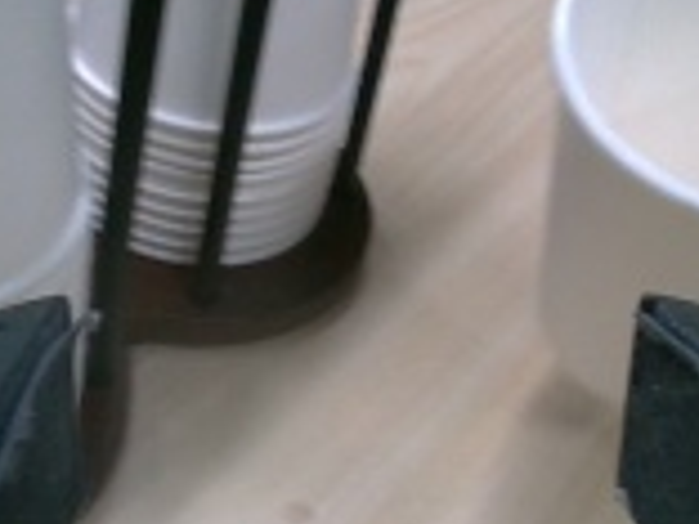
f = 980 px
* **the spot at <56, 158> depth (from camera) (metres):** 0.161
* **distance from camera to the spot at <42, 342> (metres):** 0.091
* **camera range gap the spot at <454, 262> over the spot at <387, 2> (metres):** 0.041
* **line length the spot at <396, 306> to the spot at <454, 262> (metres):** 0.030
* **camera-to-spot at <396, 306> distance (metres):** 0.274
